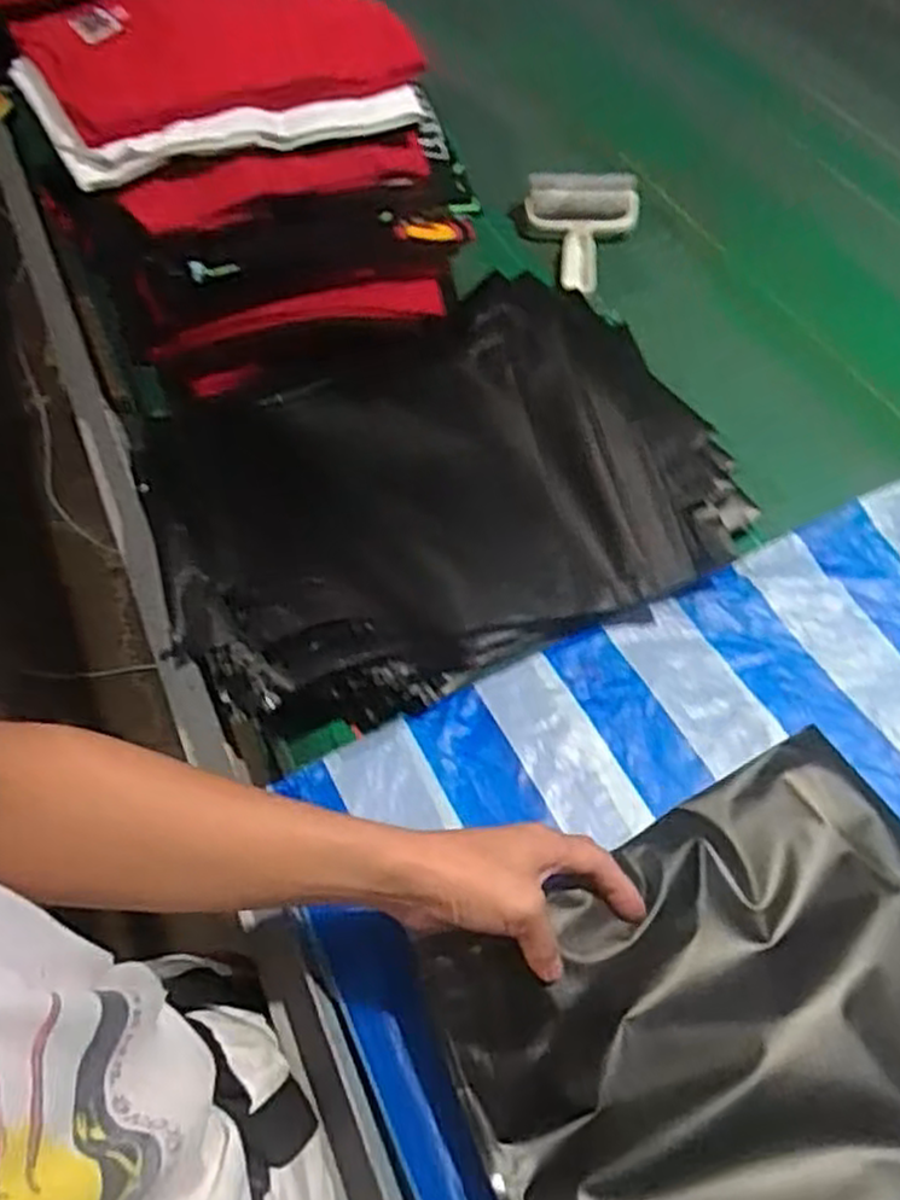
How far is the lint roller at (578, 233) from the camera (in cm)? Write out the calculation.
Endpoints: (585, 173), (585, 298)
Real size ~ 13.1 cm
Size in pixels = 298 - 173 = 125 px
Focal length ~ 880 px
Depth = focal length * real size / size in pixels = 880 * 13.1 / 125 = 92.2 cm
